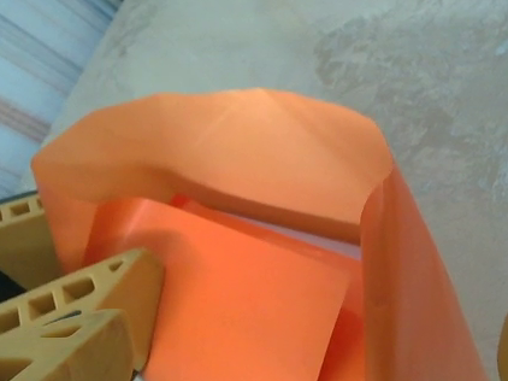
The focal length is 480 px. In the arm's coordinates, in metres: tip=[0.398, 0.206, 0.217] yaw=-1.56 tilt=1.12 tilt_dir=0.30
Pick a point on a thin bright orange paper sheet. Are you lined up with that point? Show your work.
Thin bright orange paper sheet: pixel (348, 347)
Going straight down, the gripper lands at: (373, 356)
Error right in the picture ≈ -0.018 m
Error up in the picture ≈ 0.008 m
Picture right, in the arm's axes = (cos(yaw), sin(yaw)) = (cos(-1.56), sin(-1.56)) = (0.011, -1.000)
Picture up, in the arm's axes = (-sin(yaw), cos(yaw)) = (1.000, 0.011)
Move = error right * picture right + error up * picture up = -0.018 * (0.011, -1.000) + 0.008 * (1.000, 0.011) = (0.008, 0.018) m
Goal = tip + move = (0.398, 0.206) + (0.008, 0.018) = (0.406, 0.224) m
Distance to move = sqrt(0.008^2 + 0.018^2) = 0.01970 m
Lined up (within 0.02 m)? 0.01970 < 0.02, so yes
